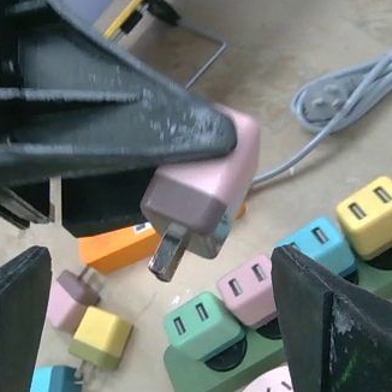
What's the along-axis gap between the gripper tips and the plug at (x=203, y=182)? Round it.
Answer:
The gripper's remaining advance to be level with the plug at (x=203, y=182) is 2 centimetres.
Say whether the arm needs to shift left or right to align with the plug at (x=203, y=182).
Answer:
To bring the tool in line with the plug at (x=203, y=182), nudge it right.
